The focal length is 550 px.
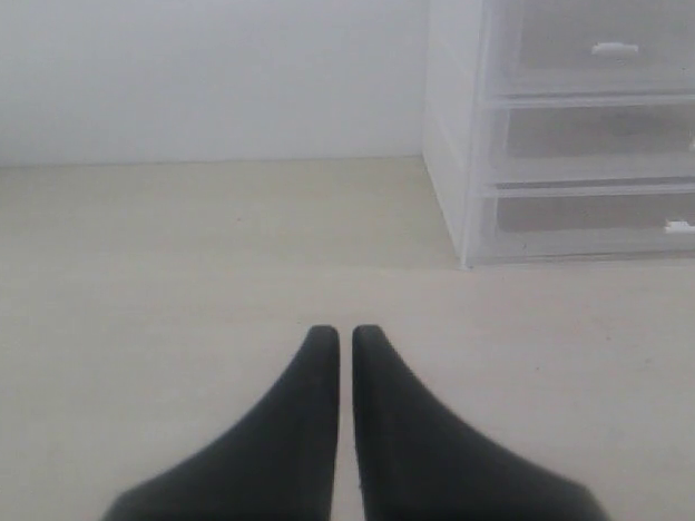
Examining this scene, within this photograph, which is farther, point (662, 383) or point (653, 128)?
point (653, 128)

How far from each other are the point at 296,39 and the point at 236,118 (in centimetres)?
11.9

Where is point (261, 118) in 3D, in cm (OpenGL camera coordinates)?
(-10.4, 17.1, -65.3)

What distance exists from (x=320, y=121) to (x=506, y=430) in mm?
438

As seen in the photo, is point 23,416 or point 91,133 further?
point 91,133

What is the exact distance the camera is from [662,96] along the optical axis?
1.303ft

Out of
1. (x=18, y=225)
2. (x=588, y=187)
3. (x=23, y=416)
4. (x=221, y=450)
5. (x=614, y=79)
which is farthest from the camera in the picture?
(x=18, y=225)

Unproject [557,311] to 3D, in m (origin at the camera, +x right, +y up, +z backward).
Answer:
(0.161, -0.039, -0.426)

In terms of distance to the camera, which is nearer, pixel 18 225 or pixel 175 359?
pixel 175 359

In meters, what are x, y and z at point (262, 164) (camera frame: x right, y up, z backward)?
(-0.106, 0.120, -0.679)

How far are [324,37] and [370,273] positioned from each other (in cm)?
29.1

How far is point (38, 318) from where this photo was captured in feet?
1.44

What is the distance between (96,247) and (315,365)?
0.49 meters

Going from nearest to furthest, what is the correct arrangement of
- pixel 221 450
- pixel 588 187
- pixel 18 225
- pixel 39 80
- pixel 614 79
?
pixel 221 450 → pixel 614 79 → pixel 588 187 → pixel 18 225 → pixel 39 80

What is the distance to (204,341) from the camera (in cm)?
41.0

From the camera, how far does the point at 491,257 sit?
476mm

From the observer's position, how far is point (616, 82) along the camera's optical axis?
0.40 m

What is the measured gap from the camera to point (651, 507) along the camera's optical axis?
29.2 cm

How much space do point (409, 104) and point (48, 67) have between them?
1.360 ft

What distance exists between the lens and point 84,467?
0.32m

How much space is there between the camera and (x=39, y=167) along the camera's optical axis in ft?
2.27

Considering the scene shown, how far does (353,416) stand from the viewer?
0.348 ft

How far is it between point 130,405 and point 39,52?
460 mm
